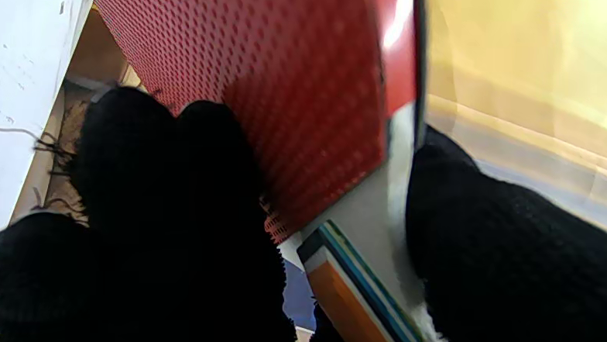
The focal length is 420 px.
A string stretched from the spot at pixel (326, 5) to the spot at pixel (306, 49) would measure 10 mm.
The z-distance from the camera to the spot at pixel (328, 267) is 98 mm.
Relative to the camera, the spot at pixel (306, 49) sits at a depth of 80 mm.
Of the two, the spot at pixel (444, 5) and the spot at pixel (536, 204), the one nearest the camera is the spot at pixel (536, 204).
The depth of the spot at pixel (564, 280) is 64 mm.
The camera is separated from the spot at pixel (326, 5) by 72 mm.
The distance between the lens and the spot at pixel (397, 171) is 81 mm.
